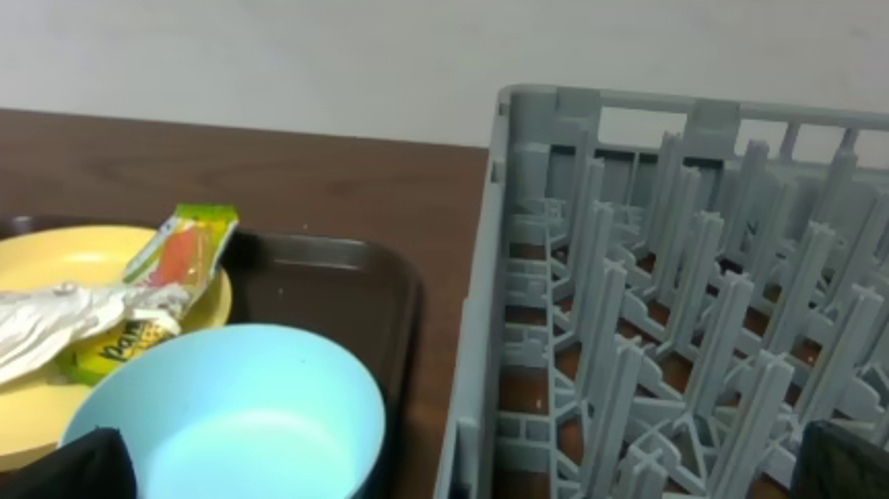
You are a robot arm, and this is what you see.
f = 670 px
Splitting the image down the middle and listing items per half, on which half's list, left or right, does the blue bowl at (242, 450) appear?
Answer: left
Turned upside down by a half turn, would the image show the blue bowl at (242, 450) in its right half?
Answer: yes
